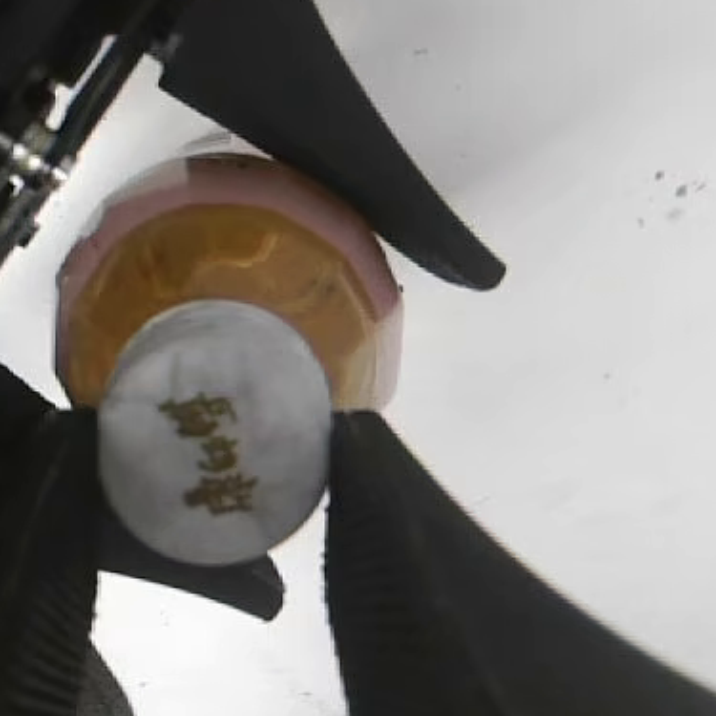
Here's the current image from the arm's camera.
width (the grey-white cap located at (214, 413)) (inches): 1.1
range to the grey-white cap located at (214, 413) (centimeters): 11.0
